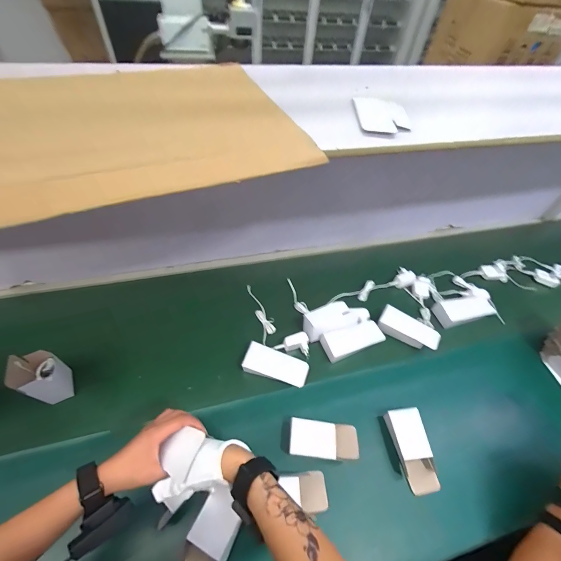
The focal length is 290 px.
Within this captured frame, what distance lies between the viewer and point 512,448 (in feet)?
2.00

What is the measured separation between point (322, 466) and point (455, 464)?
0.28m

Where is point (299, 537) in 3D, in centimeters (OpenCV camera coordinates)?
(1.9, 25.8, 28.7)

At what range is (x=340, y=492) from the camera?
56.3 cm

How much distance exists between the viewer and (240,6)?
3.750ft

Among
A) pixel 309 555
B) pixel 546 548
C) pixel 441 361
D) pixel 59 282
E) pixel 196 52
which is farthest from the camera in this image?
pixel 196 52

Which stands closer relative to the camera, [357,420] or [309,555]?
[309,555]

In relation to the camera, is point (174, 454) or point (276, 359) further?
point (276, 359)

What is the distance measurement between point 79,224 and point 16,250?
20.1cm

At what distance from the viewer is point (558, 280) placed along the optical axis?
91.7cm

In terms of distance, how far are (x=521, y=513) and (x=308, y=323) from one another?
1.741 ft

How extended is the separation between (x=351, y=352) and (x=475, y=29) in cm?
192.8

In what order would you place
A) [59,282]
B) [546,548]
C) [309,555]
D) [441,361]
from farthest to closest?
[59,282]
[441,361]
[546,548]
[309,555]

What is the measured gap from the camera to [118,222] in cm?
66.0

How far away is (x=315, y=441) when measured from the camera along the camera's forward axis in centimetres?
56.1

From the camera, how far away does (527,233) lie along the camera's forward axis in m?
1.13

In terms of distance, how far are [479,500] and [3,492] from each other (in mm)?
886

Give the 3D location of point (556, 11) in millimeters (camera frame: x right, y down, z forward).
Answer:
(1435, -1400, 1484)

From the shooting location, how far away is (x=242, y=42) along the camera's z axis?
4.383ft

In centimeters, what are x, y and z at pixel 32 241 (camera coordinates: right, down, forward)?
(-59.6, -9.5, 68.7)

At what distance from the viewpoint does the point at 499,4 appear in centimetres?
138.8

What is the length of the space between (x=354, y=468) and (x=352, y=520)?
84mm

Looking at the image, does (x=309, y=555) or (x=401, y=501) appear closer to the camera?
(x=309, y=555)
